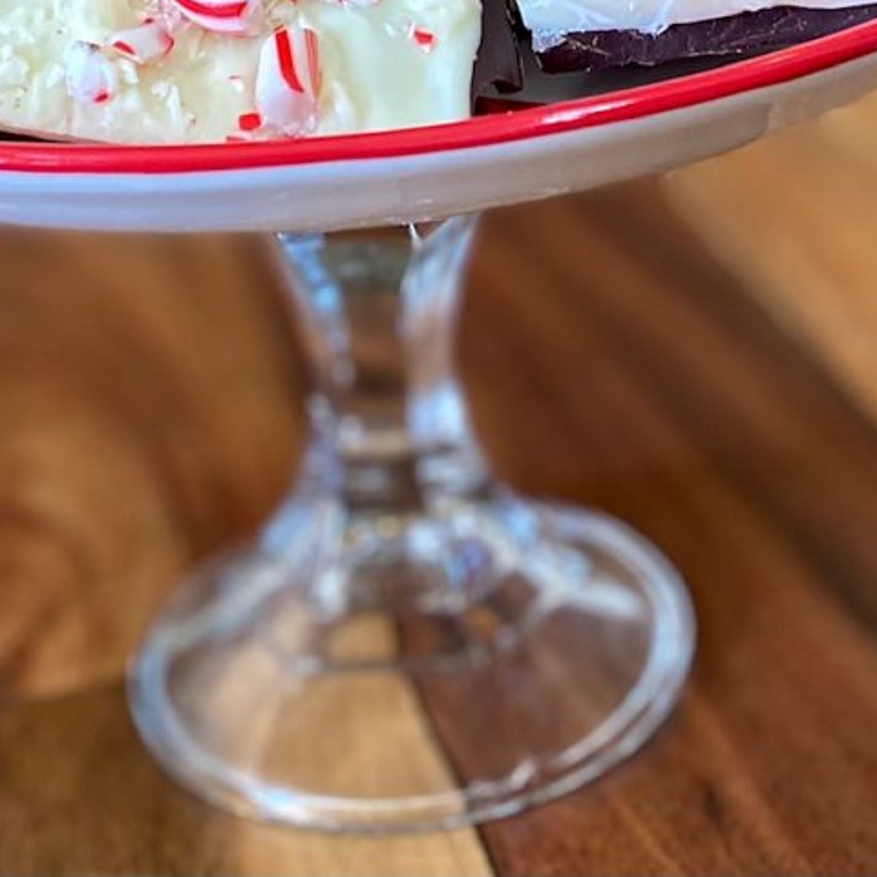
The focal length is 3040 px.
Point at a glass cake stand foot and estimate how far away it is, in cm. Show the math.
Position in the image: (404, 592)
Endpoints: (399, 229), (415, 823)
Apparent span = √((415 - 399)² + (823 - 229)²) = 594 px
Physical span ≈ 10.0 cm
Distance = focal length × physical span / apparent span = 3040 × 10.0 / 594 = 51.2 cm
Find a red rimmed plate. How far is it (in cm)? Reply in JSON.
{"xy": [413, 161], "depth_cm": 36.9}
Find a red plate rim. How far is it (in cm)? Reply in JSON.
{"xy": [313, 148], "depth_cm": 36.6}
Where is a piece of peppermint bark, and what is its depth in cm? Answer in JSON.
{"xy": [99, 2], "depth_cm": 39.5}
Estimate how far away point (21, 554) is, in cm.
55.0
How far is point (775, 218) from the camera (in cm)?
63.8
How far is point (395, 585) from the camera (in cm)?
52.5
